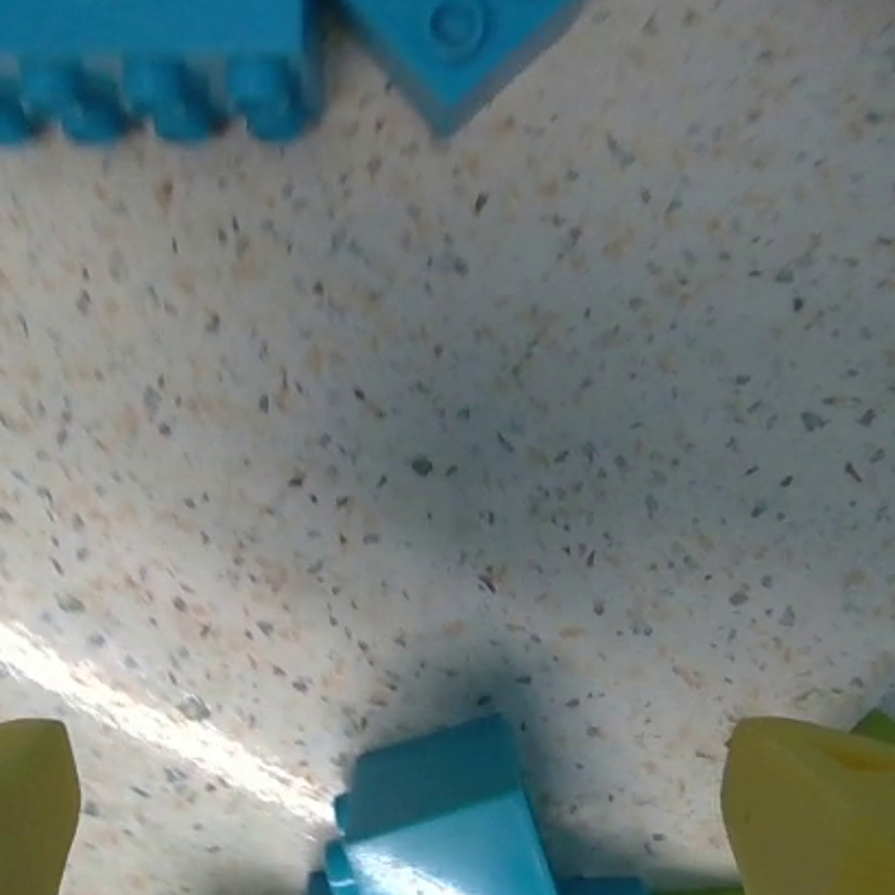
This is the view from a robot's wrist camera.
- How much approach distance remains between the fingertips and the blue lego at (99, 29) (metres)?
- 0.068 m
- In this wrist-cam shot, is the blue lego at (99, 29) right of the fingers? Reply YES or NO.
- NO
